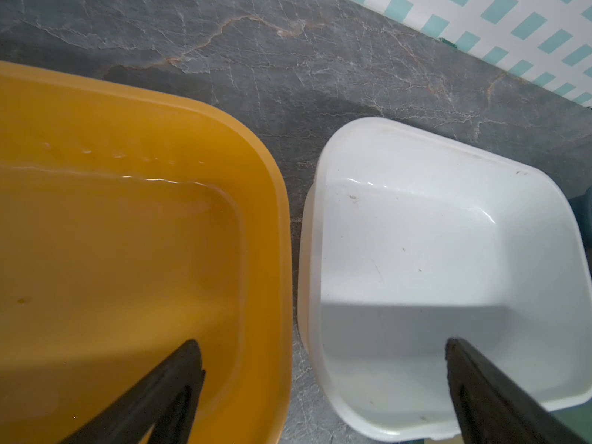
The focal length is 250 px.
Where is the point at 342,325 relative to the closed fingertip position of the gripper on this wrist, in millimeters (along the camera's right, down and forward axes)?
(25, 24, 87)

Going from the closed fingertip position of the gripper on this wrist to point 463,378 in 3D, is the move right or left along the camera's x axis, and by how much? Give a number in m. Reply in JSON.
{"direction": "right", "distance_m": 0.045}

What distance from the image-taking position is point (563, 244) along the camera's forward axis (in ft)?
0.665

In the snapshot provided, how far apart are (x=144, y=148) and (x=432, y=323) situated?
0.239m

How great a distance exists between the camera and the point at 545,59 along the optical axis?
33.8cm

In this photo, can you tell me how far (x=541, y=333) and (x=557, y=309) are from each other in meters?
0.025

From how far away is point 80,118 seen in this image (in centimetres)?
12.3

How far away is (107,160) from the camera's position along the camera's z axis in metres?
0.150

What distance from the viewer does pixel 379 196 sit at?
0.703 ft

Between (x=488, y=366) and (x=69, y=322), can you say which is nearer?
(x=488, y=366)

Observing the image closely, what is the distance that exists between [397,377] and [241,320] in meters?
0.127

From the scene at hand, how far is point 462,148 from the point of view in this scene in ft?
0.554

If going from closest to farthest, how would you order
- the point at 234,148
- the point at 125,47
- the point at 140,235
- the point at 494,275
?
the point at 234,148 → the point at 140,235 → the point at 125,47 → the point at 494,275

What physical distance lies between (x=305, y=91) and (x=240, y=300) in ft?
0.559

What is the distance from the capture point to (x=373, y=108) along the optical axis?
23.6 cm

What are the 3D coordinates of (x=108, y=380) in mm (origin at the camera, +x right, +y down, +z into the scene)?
(-96, 77, 142)

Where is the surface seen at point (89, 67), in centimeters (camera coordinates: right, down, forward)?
(-13.3, -9.5, 17.4)

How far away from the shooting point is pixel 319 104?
21.9 centimetres

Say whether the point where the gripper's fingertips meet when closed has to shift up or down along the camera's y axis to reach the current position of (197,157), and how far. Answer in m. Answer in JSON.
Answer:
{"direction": "up", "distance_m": 0.084}

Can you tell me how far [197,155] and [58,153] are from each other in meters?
0.069

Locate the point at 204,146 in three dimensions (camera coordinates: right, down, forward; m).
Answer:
(-0.049, -0.039, 0.142)

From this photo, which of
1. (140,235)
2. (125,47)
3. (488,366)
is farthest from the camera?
(125,47)

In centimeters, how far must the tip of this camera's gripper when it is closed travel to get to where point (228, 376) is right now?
8.7

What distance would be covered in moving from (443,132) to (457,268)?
0.140 metres

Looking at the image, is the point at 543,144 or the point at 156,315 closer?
the point at 156,315

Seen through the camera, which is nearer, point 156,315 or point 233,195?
point 156,315

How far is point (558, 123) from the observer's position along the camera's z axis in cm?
33.9
